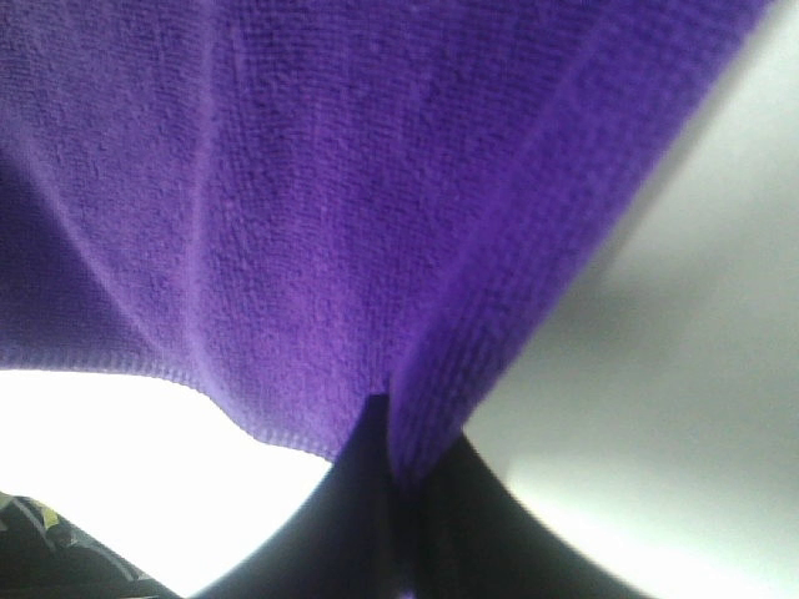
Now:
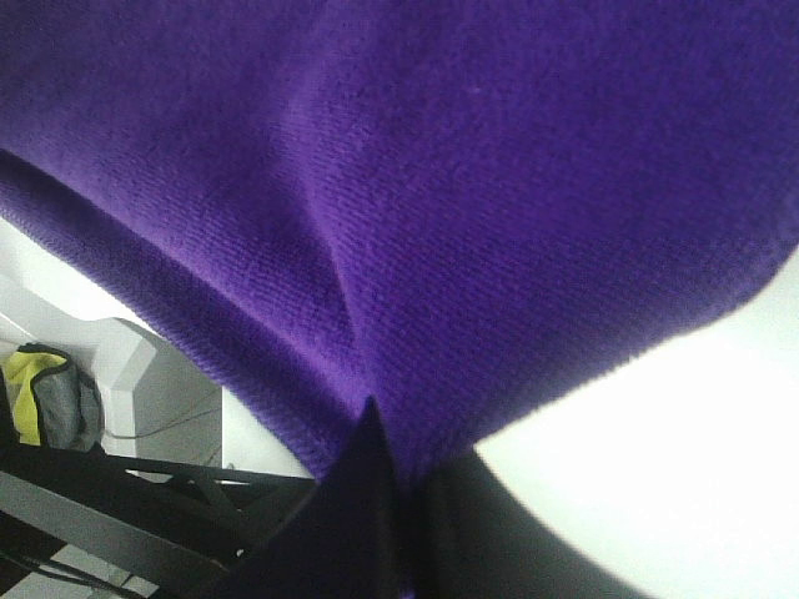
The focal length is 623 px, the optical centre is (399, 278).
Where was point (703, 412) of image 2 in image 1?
out of view
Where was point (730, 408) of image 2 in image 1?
out of view
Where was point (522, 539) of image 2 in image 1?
on the gripper
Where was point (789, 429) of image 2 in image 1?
out of view
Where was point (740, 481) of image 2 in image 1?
out of view
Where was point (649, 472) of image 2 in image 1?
out of view
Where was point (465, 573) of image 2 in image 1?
on the gripper
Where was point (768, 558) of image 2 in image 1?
out of view
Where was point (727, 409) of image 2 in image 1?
out of view
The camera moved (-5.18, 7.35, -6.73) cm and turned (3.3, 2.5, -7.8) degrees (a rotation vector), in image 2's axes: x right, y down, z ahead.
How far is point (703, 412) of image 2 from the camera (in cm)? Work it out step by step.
Match in image 1: out of view, so can't triangulate
Estimated depth ≈ 18.4 cm
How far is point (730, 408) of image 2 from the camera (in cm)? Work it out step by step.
Match in image 1: out of view, so can't triangulate
Estimated depth ≈ 17.9 cm
